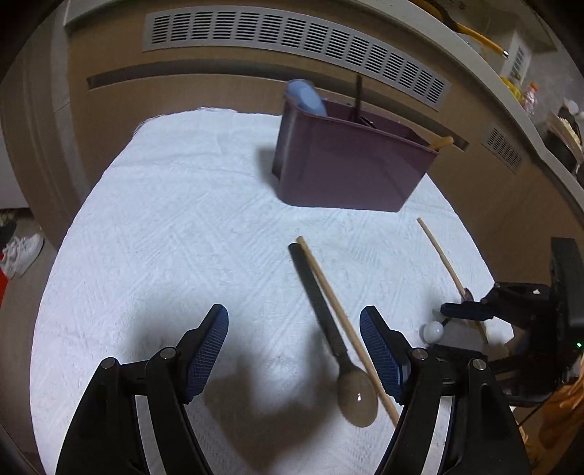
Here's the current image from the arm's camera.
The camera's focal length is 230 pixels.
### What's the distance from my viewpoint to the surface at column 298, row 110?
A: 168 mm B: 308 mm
A

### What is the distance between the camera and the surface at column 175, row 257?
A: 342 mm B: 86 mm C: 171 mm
C

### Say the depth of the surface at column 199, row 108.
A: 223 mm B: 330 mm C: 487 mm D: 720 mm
B

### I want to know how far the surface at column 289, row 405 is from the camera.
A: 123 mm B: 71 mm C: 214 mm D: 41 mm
A

